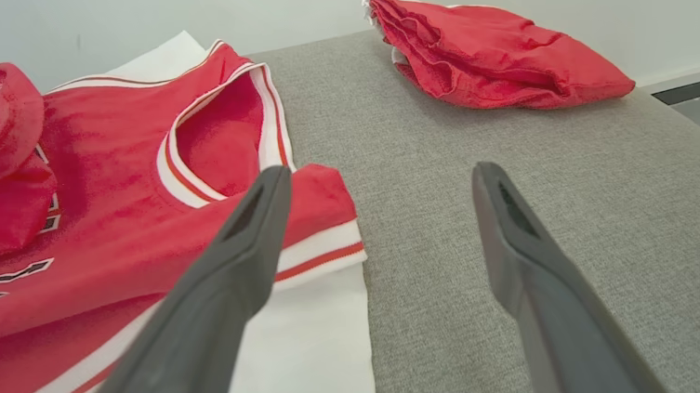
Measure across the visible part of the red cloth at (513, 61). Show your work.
Physical size ≈ 16.6 cm
Edges: (393, 45), (626, 76)
Apparent size = √((626 − 393)² + (76 − 45)²) = 235 px
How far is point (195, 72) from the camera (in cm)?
34.2
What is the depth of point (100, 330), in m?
0.183
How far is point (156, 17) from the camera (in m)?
0.567
